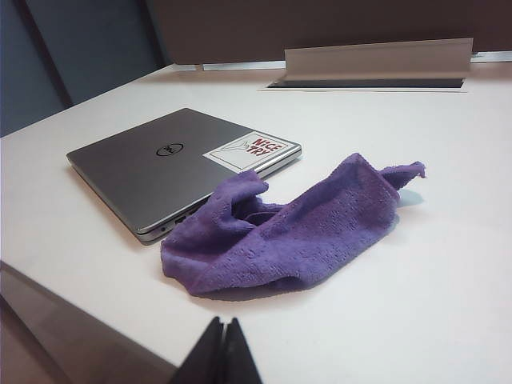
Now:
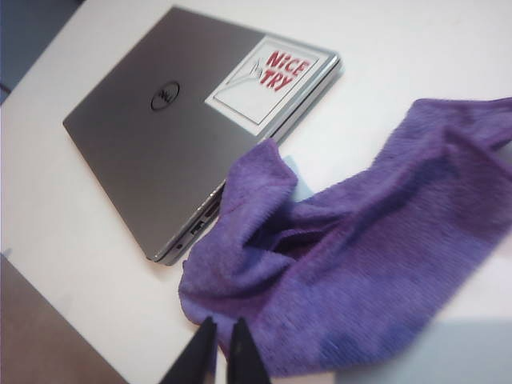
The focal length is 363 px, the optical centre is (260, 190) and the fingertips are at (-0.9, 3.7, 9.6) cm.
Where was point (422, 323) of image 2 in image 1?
[332, 265]
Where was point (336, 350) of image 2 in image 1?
[279, 266]
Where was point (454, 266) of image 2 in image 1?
[355, 240]
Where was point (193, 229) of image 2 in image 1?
[177, 220]
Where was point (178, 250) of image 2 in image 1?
[160, 232]
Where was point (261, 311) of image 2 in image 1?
[229, 249]
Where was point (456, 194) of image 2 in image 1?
[360, 199]
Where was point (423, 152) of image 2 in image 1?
[344, 169]
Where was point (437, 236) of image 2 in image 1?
[347, 224]
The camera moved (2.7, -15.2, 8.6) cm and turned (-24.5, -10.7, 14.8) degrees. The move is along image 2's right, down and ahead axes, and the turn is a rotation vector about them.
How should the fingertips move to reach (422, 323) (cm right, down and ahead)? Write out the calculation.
Match in image 1: (332, 265)
Lens distortion: small
With the camera's turn undone = (332, 265) rotated by (24.5, 10.7, -14.8) degrees = (405, 76)
Disparity in y = 76 - 323 = -247 px
Pixels from centre = 76 - 190 = -114 px
Depth = (focal length · move down - pixels from centre · move ahead) / disparity = (363 · (-15.2) - (-114) · 8.6) / (-247) = (-5517.6 - (-980.4)) / (-247) = -4537.2 / (-247) = 18.4 cm
Right of the camera = (x - centre x) · depth / focal length = (422 - 260) · 18.4 / 363 = 8.2 cm
Down from the camera = (y - centre y) · depth / focal length = (323 - 190) · 18.4 / 363 = 6.7 cm
Offset = (right, down, depth) - fingertips = (8.2, 6.7, 18.4) - (-0.9, 3.7, 9.6) = (9.1, 3.0, 8.8) cm
Between the fingers? no
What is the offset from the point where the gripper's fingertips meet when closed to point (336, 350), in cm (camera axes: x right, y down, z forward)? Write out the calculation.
Match in image 1: (279, 266)
Lens distortion: small
With the camera's turn undone = (279, 266) rotated by (24.5, 10.7, -14.8) degrees = (348, 93)
Disparity in y = 93 - 350 = -257 px
Pixels from centre = 93 - 190 = -97 px
Depth = (focal length · move down - pixels from centre · move ahead) / disparity = (363 · (-15.2) - (-97) · 8.6) / (-257) = (-5517.6 - (-834.2)) / (-257) = -4683.4 / (-257) = 18.2 cm
Right of the camera = (x - centre x) · depth / focal length = (336 - 260) · 18.2 / 363 = 3.8 cm
Down from the camera = (y - centre y) · depth / focal length = (350 - 190) · 18.2 / 363 = 8.0 cm
Offset = (right, down, depth) - fingertips = (3.8, 8.0, 18.2) - (-0.9, 3.7, 9.6) = (4.7, 4.3, 8.6) cm
Between the fingers? no
